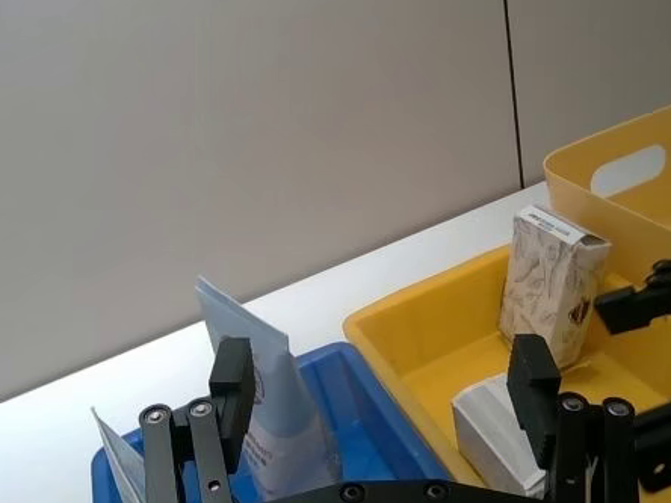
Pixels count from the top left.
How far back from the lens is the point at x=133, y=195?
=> 530 mm.
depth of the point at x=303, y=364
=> 402 mm.
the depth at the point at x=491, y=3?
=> 601 mm.
